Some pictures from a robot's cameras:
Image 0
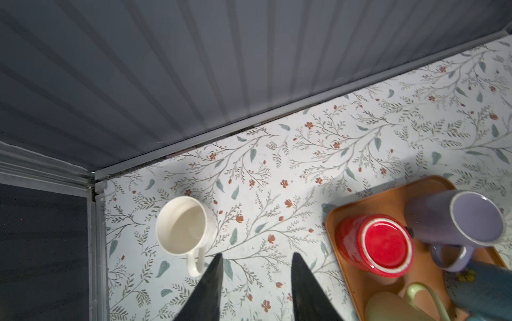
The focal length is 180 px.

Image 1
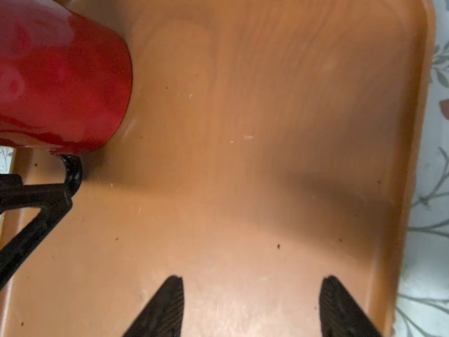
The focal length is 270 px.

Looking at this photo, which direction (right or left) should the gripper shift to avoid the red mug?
right

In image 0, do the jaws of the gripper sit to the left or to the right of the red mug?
left

